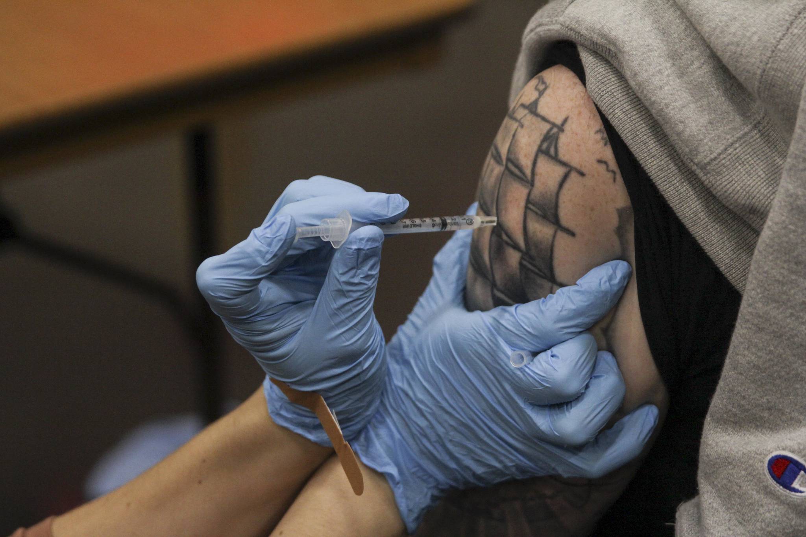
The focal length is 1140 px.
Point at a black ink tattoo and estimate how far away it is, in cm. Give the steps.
Location: (523, 203)
Edges: (513, 303), (539, 76)
Apparent span = √((539 - 513)² + (303 - 76)²) = 228 px
Physical span ≈ 14.0 cm
Depth = focal length × physical span / apparent span = 1140 × 14.0 / 228 = 70.0 cm
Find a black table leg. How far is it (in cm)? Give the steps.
Location: (200, 253)
Edges: (198, 127), (210, 419)
Apparent span = √((210 - 198)² + (419 - 127)²) = 292 px
Physical span ≈ 32.9 cm
Depth = focal length × physical span / apparent span = 1140 × 32.9 / 292 = 128.4 cm
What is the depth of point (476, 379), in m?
0.713
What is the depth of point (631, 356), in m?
0.682
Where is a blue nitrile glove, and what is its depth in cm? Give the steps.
Location: (309, 302)
Edges: (302, 181), (317, 442)
Apparent span = √((317 - 302)² + (442 - 181)²) = 261 px
Physical span ≈ 15.5 cm
Depth = focal length × physical span / apparent span = 1140 × 15.5 / 261 = 67.7 cm
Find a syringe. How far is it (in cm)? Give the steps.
Location: (396, 227)
Edges: (297, 232), (497, 220)
Apparent span = √((497 - 297)² + (232 - 220)²) = 200 px
Physical span ≈ 12.1 cm
Depth = focal length × physical span / apparent span = 1140 × 12.1 / 200 = 69.0 cm
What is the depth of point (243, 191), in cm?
147.0
